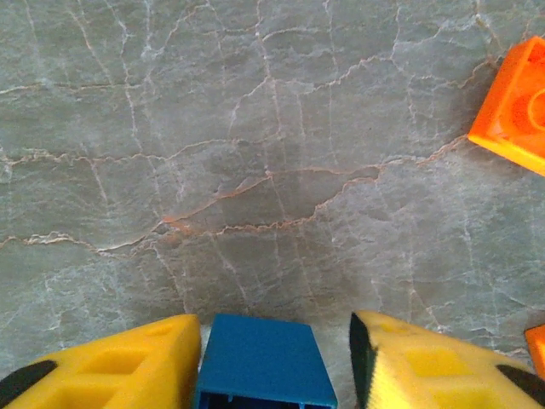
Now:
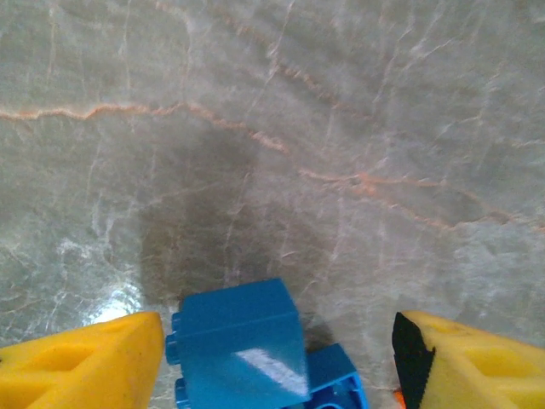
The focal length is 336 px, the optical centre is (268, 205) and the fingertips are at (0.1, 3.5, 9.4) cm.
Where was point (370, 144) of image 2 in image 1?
[156, 180]
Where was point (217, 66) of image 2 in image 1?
out of view
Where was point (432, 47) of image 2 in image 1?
[163, 38]
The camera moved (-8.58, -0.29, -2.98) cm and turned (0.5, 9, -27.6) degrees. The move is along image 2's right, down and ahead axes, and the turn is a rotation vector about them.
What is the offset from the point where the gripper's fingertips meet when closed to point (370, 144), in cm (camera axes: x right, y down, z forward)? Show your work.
Match in image 1: (156, 180)
Lens distortion: small
Corrected for the turn = (156, 180) rotated by (-0.5, -9, 27.6) degrees = (122, 116)
Disparity in x = 122 − 370 = -248 px
Pixels from centre = 122 − 268 = -146 px
Depth = (focal length × move right − pixels from centre × move ahead) / disparity = (336 × (-8.58) − (-146) × (-2.98)) / (-248) = (-2882.88 − 435.08) / (-248) = -3317.96 / (-248) = 13.4 cm
Right of the camera = (x − centre x) × depth / focal length = (370 − 268) × 13.4 / 336 = 4.1 cm
Down from the camera = (y − centre y) × depth / focal length = (144 − 205) × 13.4 / 336 = -2.4 cm
From the fingertips = (right, down, depth) − fingertips = (4.1, -2.4, 13.4) − (0.1, 3.5, 9.4) = (4.0, -5.9, 4.0) cm
Would the fingertips close on that exact spot? no
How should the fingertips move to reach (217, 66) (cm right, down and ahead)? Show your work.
Match in image 1: out of view, so can't triangulate
Estimated depth ≈ 12.1 cm
Right of the camera = (x − centre x) × depth / focal length = (217 − 268) × 12.1 / 336 = -1.8 cm
Down from the camera = (y − centre y) × depth / focal length = (66 − 205) × 12.1 / 336 = -5.0 cm
From the fingertips = (right, down, depth) − fingertips = (-1.8, -5.0, 12.1) − (0.1, 3.5, 9.4) = (-1.9, -8.5, 2.7) cm
Would the fingertips close on that exact spot? no
